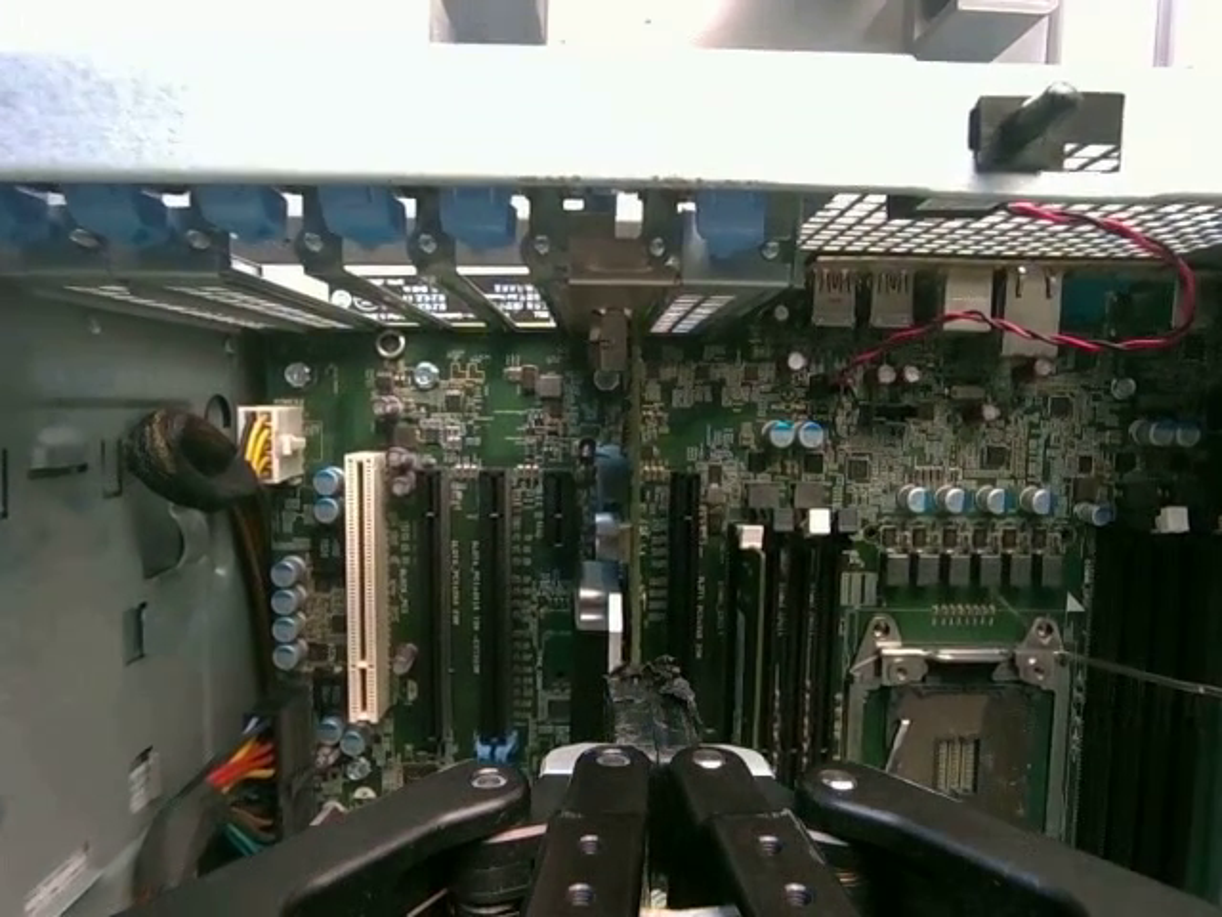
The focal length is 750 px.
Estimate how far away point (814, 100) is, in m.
0.093
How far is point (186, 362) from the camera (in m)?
0.209
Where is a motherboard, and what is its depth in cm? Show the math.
Location: (850, 553)
Endpoints: (273, 526), (1091, 563)
Apparent size = sqrt((1091 - 273)^2 + (563 - 526)^2) = 819 px
Physical size: about 27.3 cm
Depth = focal length * physical size / apparent size = 750 * 27.3 / 819 = 25.0 cm
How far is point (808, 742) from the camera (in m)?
0.251
